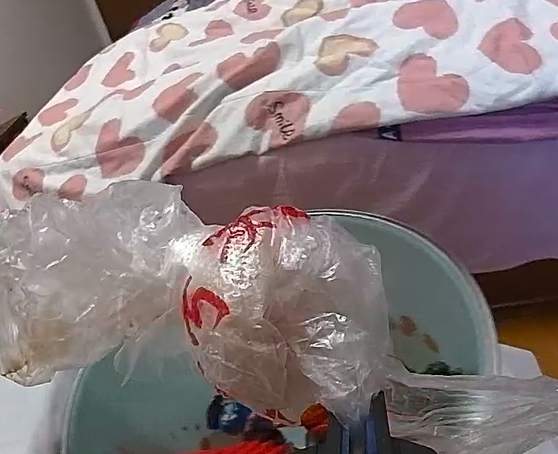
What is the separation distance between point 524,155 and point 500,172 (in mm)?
47

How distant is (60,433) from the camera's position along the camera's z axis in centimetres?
21.8

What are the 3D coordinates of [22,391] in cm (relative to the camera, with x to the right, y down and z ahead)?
(-14.7, 8.6, 23.6)

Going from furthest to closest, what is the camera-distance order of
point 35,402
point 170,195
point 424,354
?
point 424,354 → point 35,402 → point 170,195

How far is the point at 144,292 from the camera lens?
118mm

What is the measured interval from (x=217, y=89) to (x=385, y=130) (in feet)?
0.966

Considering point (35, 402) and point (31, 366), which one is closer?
point (31, 366)

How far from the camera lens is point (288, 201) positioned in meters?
0.798

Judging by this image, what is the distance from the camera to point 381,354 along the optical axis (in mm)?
112

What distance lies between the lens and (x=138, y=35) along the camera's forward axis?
1258 mm

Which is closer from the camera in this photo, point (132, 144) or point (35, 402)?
point (35, 402)

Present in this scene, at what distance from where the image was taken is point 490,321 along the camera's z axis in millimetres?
185

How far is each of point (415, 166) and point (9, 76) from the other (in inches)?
123.68

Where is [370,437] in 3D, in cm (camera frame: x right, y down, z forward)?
(1.9, 4.4, 9.4)

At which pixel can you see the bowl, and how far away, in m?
(457, 299), 0.211 m

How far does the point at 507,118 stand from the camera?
64.8cm

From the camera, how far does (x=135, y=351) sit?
0.119m

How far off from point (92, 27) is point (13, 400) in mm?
4408
